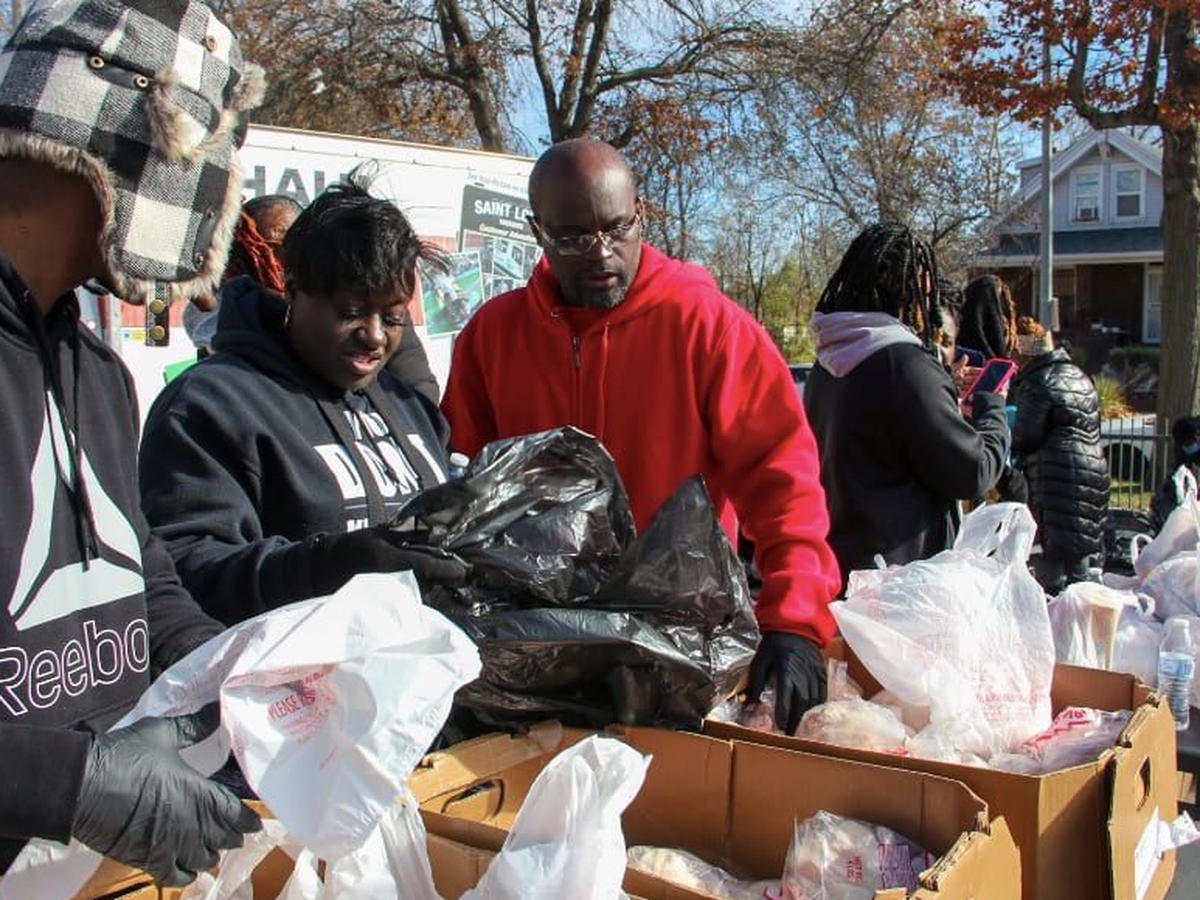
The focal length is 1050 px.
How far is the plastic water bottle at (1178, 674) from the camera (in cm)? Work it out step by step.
Opposite edges: (1181, 618), (1177, 730)
Actual size ≈ 25.9 cm
Size in pixels = √((1181 − 1177)² + (730 − 618)²) = 112 px
Distance = focal length × actual size / size in pixels = 1050 × 25.9 / 112 = 242.8 cm
